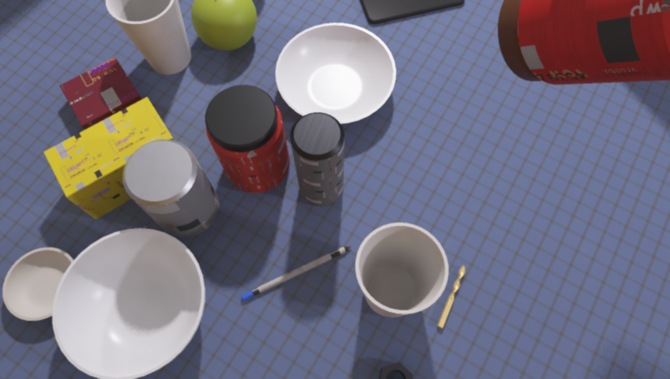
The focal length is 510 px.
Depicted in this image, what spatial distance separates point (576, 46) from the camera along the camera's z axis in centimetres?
25.9

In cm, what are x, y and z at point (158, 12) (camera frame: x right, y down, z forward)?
(-22.6, -22.7, 65.4)

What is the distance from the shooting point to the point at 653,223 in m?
0.598

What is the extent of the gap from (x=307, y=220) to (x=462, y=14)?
14.54 inches

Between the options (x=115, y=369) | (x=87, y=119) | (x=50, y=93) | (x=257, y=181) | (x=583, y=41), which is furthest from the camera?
(x=50, y=93)

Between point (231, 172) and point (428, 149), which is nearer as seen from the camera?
point (231, 172)

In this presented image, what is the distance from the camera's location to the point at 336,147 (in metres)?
0.490

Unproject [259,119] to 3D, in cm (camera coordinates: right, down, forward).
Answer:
(-7.6, -7.1, 51.7)

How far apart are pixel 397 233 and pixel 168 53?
1.209 feet

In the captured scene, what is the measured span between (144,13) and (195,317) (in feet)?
1.269

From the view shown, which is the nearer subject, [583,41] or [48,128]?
[583,41]

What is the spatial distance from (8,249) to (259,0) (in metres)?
0.454

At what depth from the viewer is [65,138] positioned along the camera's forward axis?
64.6 centimetres

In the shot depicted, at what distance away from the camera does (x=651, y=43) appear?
22.8 cm

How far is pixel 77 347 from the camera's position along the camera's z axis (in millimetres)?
512

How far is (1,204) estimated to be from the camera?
613 mm

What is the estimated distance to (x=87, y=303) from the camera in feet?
1.787
